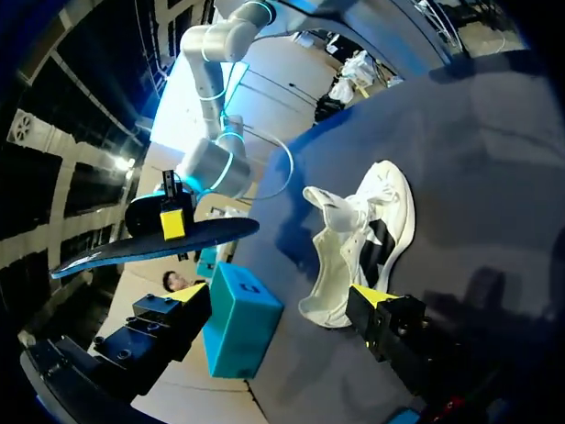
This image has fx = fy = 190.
Please tell me the depth of the spot at column 159, row 239 as seen from the camera. (in centimeters) Return JSON.
=> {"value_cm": 17.1}
What is the depth value of the spot at column 338, row 162, in centimeters? Return JSON.
=> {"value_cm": 50.5}
Which one is more in the foreground, the spot at column 408, row 256 or the spot at column 253, row 118? Return JSON.
=> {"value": "spot at column 408, row 256"}
How far from the spot at column 159, row 239 is the spot at column 352, row 358, in centimeters? Return JSON.
=> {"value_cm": 34.3}
So how much further back is the spot at column 156, row 139 than the spot at column 408, row 218, then, in centimeters? Return JSON.
=> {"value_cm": 131.4}
Guess how far the spot at column 352, row 358 is from the lens. (in centimeters) Return JSON.
=> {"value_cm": 24.7}
